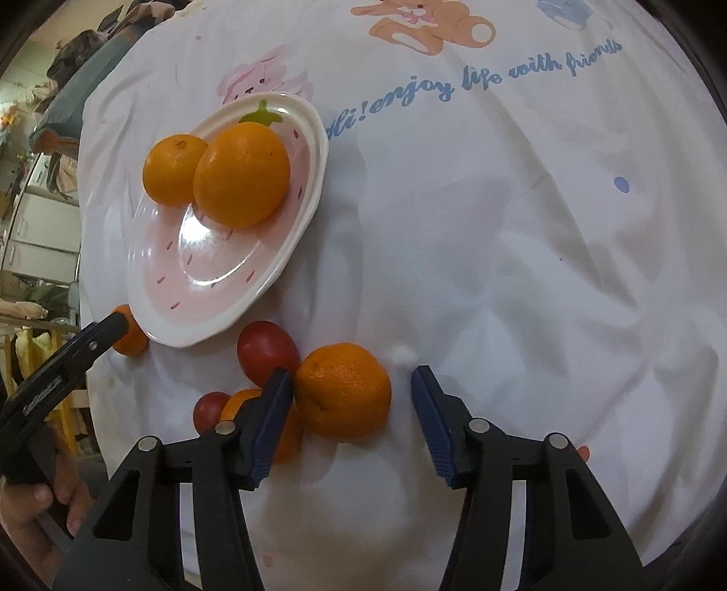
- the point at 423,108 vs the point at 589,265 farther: the point at 423,108
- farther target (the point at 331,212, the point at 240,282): the point at 240,282
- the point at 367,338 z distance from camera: 5.0 inches
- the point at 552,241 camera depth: 4.0 inches
